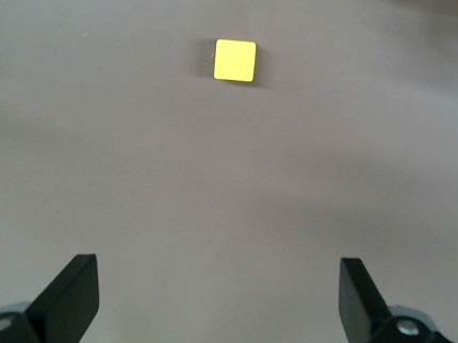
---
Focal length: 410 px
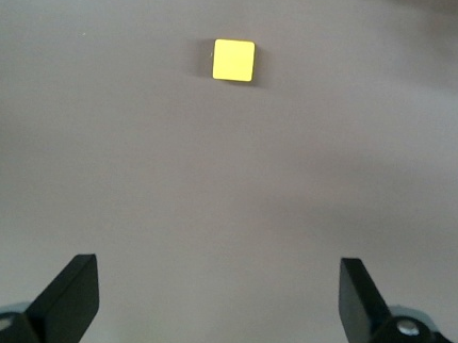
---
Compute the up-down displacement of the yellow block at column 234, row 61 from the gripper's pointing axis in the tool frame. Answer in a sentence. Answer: The gripper's vertical error to the yellow block at column 234, row 61, expressed in its own frame, is 3.5 inches up.
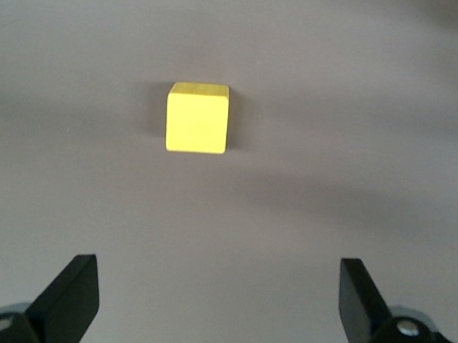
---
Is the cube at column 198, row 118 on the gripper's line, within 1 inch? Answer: no
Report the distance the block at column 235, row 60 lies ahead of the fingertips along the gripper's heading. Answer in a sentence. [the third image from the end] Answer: The axial distance from the jaws to the block at column 235, row 60 is 14.7 inches.
